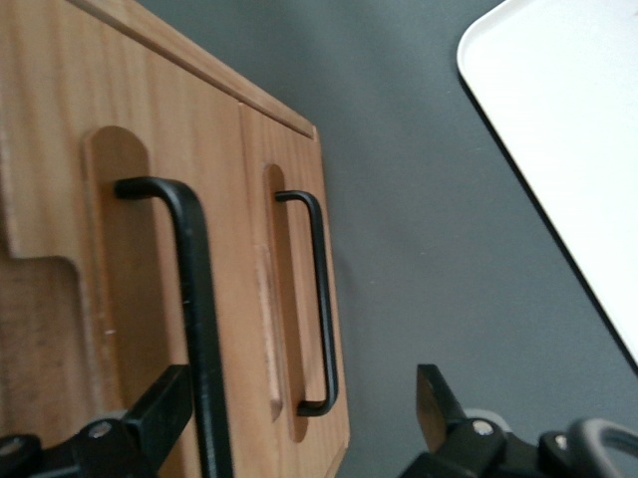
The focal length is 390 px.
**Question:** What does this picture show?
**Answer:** A wooden cabinet-like object with two black handles stands by a grey surface, with a flat white object at the upper right and black gripper parts along the bottom edge.

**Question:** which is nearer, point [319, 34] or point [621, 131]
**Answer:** Point [621, 131]

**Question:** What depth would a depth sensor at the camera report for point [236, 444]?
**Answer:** ~0.201 metres

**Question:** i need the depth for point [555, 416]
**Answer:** ~0.350 metres

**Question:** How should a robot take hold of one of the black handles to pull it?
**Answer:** Close the gripper's fingers around the straight middle of the bar, then pull gently away from the wood.

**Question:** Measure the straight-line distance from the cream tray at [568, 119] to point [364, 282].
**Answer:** ~0.235 metres

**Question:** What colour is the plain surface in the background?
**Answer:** Dull grey

